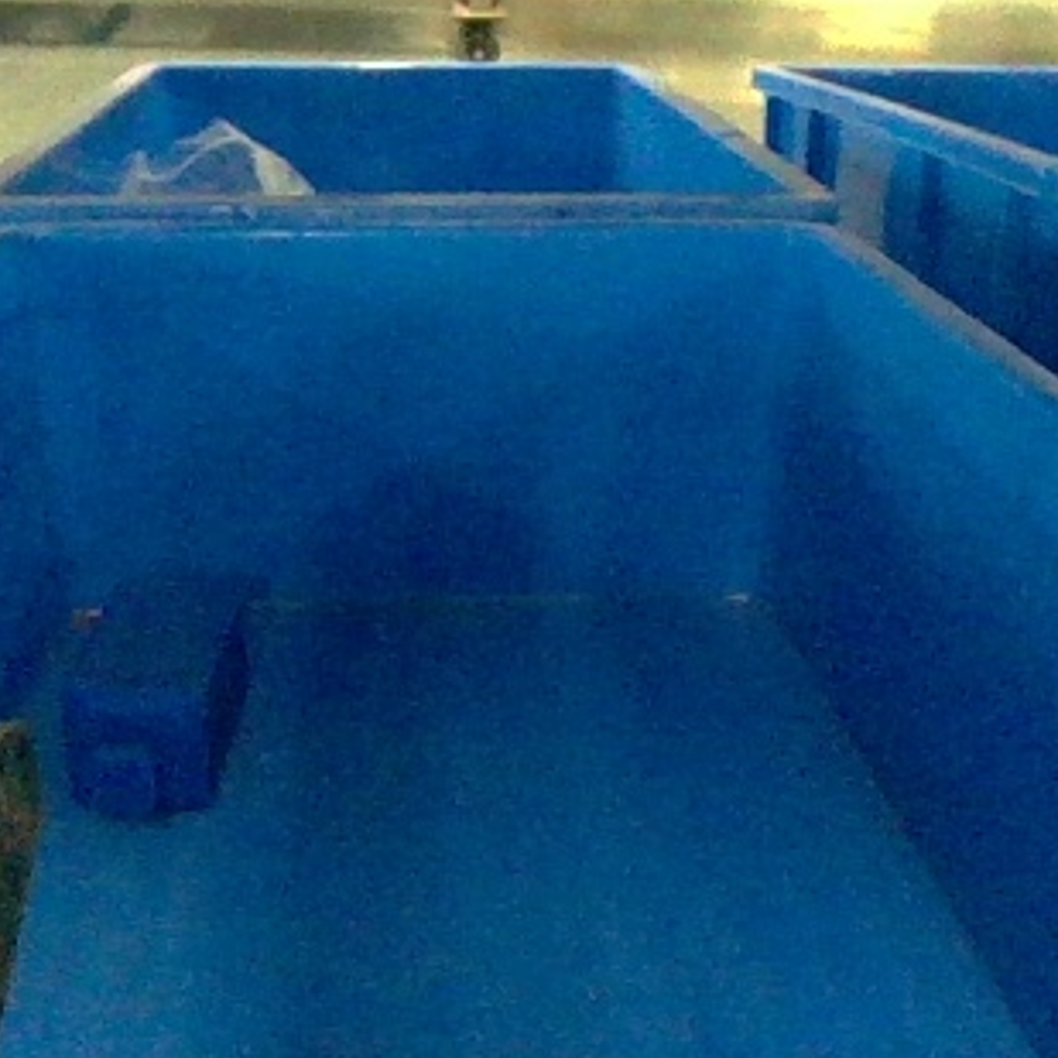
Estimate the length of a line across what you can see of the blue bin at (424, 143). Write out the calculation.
Real span ≈ 34.0 cm
Edges: (38, 147), (747, 140)
Span in the image = sqrt((747 - 38)^2 + (147 - 140)^2) = 709 px
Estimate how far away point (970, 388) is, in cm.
37.7
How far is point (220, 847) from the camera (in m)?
0.427
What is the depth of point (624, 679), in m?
0.511
